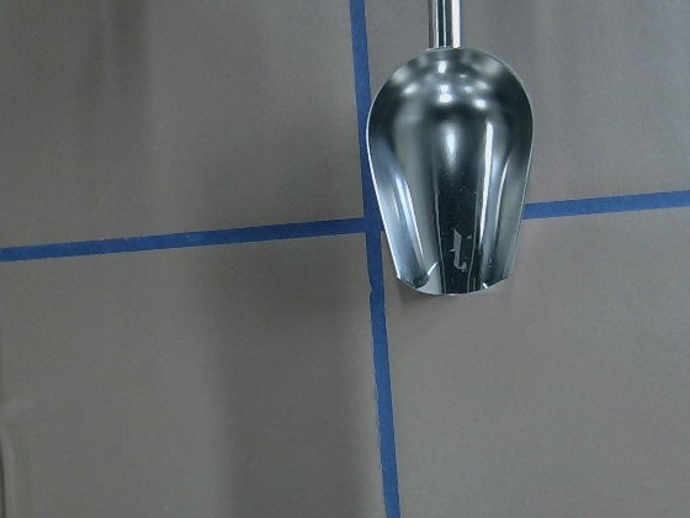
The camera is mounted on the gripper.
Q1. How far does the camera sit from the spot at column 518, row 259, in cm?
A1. 36.4 centimetres

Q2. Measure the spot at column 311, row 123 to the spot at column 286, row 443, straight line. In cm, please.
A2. 21.3 centimetres

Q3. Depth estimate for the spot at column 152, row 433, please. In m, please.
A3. 0.391 metres

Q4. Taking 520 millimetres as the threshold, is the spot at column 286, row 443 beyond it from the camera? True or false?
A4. False

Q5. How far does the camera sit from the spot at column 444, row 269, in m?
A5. 0.352 metres

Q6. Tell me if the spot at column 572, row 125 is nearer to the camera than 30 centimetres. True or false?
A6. False

